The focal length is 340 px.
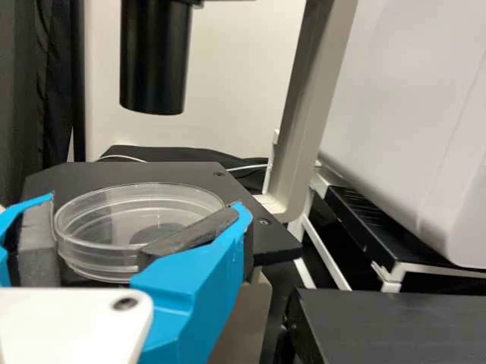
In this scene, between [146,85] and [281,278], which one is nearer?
[146,85]

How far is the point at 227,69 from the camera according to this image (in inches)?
33.45

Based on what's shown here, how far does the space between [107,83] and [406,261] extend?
2.507 ft

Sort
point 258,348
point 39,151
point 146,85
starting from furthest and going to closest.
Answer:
1. point 39,151
2. point 258,348
3. point 146,85

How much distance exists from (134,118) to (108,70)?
12.4 cm

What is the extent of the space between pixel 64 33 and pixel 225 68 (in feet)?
1.189

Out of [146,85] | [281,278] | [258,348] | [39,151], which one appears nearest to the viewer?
[146,85]

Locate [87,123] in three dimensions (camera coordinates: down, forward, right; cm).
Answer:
(-13.7, 84.8, -37.8)

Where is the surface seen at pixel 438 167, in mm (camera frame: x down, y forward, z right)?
(-10, 292, 169)

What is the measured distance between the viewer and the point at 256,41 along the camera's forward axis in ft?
2.745

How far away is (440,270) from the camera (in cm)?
29.6

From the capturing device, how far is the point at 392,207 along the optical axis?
0.340 m

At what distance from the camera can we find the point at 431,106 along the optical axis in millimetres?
306

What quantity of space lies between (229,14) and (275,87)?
8.09 inches

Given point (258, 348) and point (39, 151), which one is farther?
point (39, 151)

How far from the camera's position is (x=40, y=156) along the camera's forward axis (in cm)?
85.6

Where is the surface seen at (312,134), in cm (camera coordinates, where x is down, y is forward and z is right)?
(-3.7, 28.7, 6.0)

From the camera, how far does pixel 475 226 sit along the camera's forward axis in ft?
0.927

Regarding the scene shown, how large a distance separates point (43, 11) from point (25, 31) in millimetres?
58

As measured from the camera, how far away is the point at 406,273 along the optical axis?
301 millimetres

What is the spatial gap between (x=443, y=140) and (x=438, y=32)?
0.100 m

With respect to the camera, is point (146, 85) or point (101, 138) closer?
point (146, 85)

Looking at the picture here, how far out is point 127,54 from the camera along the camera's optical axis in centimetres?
21.7
